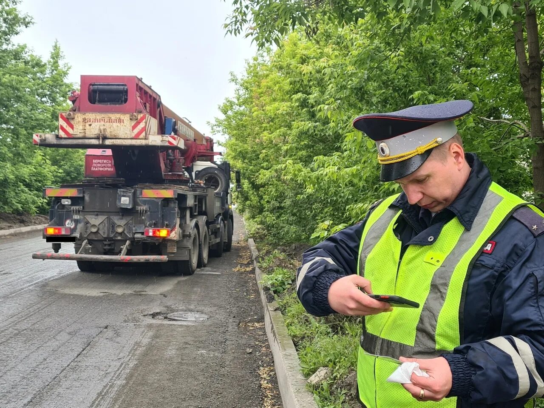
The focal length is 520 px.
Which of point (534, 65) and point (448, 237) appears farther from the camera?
point (534, 65)

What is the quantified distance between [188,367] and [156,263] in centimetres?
624

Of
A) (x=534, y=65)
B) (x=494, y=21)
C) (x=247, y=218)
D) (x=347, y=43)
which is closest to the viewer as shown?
(x=494, y=21)

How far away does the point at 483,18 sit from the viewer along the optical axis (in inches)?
132

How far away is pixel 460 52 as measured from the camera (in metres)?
5.77

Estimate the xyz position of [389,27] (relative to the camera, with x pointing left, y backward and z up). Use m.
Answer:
(-1.10, -4.89, 1.66)

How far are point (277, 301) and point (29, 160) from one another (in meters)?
15.6

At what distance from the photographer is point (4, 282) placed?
8.70 m

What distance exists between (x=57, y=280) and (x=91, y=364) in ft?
15.9

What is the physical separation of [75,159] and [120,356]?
23.7 meters

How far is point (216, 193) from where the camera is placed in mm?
13039

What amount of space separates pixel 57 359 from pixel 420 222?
4335mm

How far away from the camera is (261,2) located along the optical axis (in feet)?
15.8

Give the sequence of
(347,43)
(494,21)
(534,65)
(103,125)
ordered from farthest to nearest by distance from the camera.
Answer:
(103,125)
(347,43)
(534,65)
(494,21)

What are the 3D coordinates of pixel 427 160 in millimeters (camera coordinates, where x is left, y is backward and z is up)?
(-517, -1726, 145)

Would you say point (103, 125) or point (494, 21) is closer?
point (494, 21)

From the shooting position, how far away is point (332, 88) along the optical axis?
592 cm

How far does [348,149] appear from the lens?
5242 mm

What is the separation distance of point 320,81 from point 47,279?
20.1 ft

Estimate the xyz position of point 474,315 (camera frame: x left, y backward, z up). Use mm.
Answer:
(-618, -1579, -340)

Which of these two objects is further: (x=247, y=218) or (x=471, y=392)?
(x=247, y=218)

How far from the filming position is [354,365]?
418 centimetres

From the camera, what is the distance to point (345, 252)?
6.93 feet
